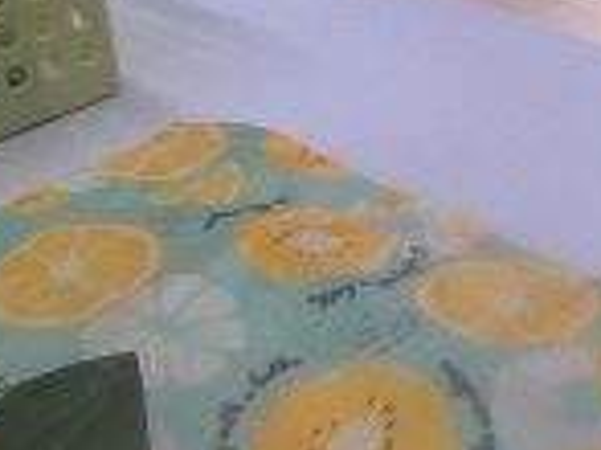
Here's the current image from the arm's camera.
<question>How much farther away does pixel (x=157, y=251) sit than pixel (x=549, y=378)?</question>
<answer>around 4.7 cm</answer>
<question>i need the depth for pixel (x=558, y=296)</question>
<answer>around 24.4 cm</answer>
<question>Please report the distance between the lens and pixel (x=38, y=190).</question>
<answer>around 31.2 cm</answer>
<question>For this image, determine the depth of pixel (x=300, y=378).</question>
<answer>around 22.8 cm</answer>
